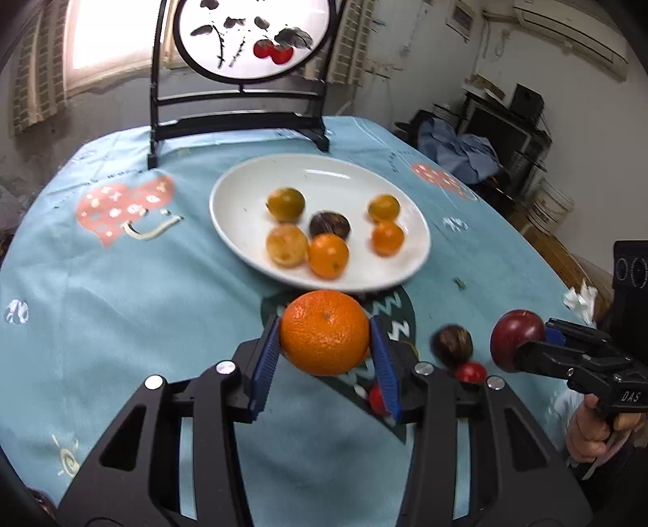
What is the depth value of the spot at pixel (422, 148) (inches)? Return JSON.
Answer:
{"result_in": 42.5}
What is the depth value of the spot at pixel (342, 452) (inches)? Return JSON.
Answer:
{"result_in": 5.1}
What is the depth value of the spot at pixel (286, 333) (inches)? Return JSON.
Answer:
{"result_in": 4.3}
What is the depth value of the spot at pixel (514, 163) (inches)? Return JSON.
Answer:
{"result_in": 37.7}
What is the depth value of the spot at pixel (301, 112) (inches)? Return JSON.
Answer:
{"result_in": 40.9}
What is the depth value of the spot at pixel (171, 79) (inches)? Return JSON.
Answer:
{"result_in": 26.1}
